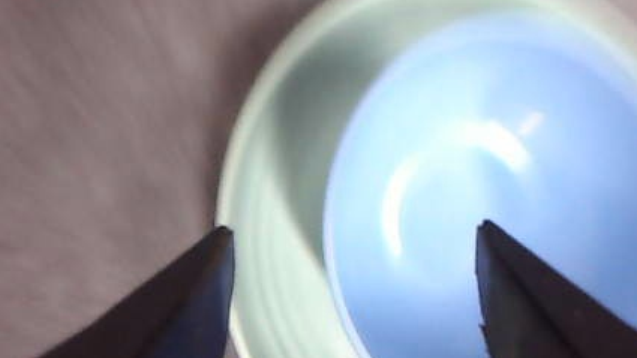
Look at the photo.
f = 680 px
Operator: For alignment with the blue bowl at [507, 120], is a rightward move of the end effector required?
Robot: yes
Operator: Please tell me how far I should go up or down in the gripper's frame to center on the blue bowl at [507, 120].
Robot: 4.7 centimeters down
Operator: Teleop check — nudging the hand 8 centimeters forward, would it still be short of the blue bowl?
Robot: yes
